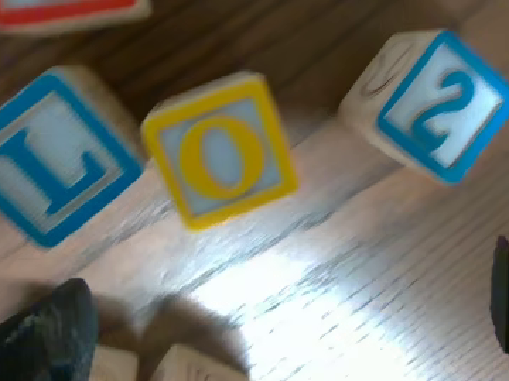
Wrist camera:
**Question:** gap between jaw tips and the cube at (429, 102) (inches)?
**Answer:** ~2.4 in

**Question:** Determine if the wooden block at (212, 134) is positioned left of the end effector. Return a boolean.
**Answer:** True

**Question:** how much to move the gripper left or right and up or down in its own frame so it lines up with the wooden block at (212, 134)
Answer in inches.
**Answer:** 0.6 in left; 1.2 in up

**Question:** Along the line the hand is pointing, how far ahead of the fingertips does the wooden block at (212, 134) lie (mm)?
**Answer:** ~24 mm

